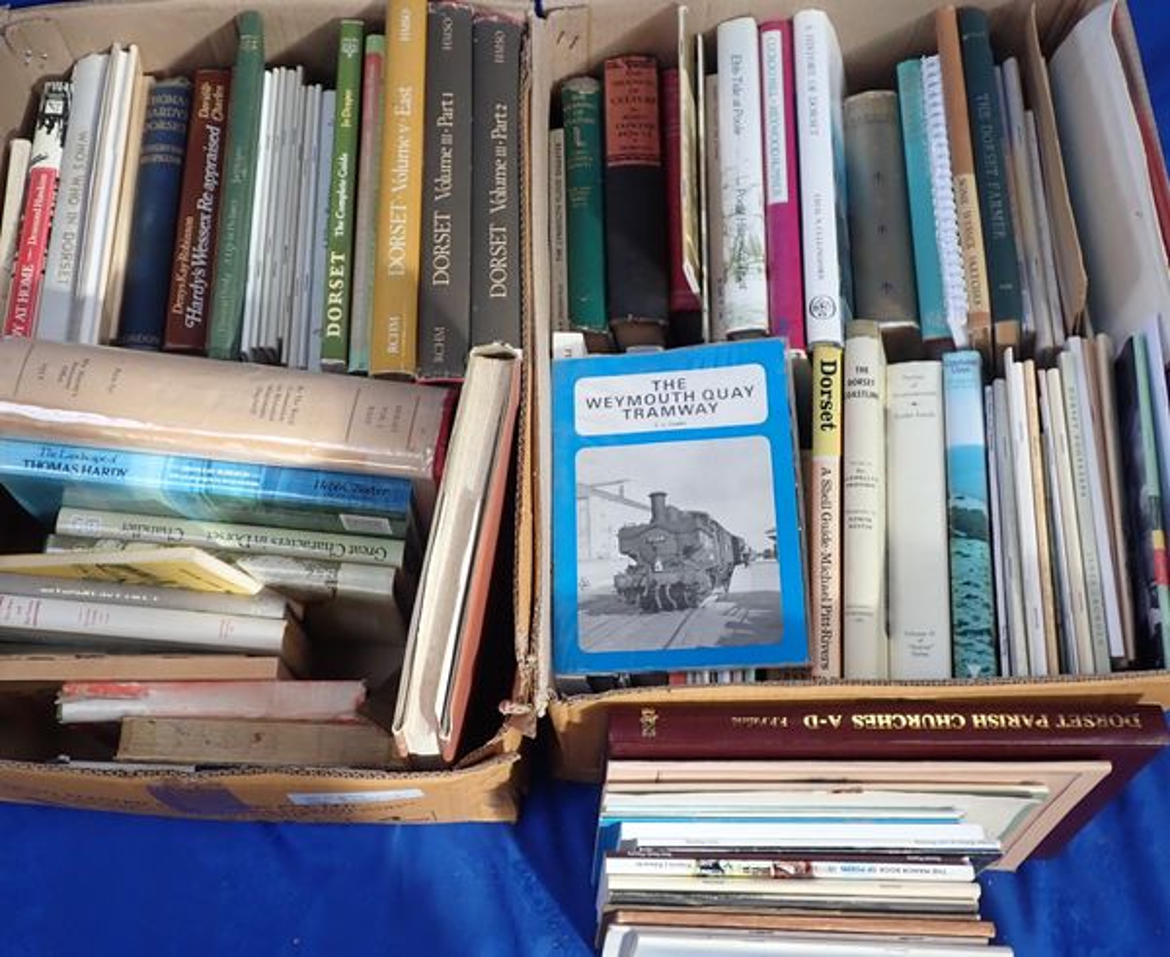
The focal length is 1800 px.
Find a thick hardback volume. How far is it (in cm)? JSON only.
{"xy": [864, 505], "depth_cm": 115.3}
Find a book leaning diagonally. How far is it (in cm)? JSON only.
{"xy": [459, 562], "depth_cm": 106.8}
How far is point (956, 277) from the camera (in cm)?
119.9
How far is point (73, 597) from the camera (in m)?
1.138
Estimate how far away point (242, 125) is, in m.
1.276
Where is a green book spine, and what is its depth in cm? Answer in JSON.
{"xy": [238, 193], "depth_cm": 126.1}
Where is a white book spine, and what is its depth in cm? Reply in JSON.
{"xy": [229, 535], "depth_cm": 116.8}
